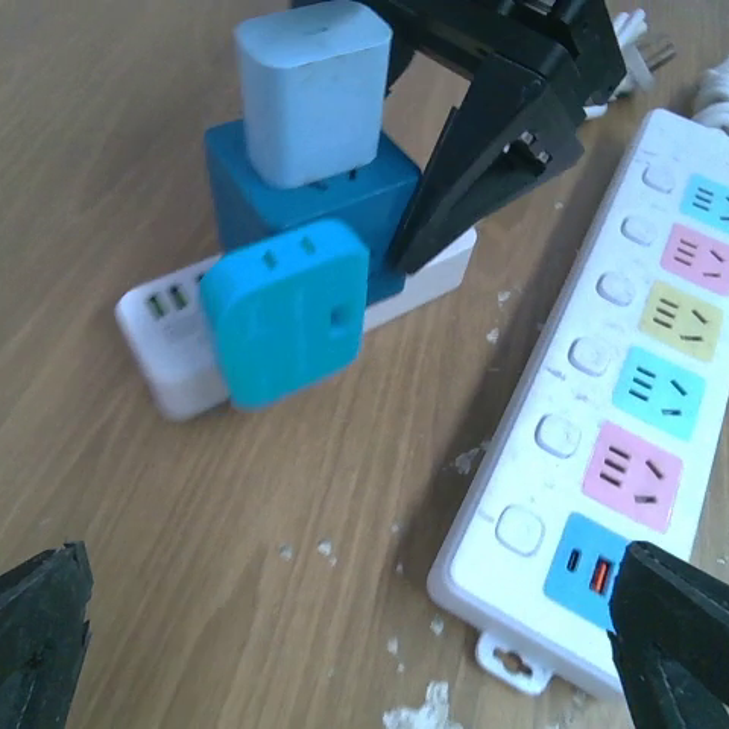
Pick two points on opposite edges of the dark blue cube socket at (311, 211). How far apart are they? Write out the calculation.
True span ≈ 6.6 cm
Opposite edges: (215, 202), (398, 221)
Apparent span = √((398 − 215)² + (221 − 202)²) = 184 px
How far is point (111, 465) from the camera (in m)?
0.238
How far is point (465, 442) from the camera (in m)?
0.258
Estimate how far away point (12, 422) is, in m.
0.242
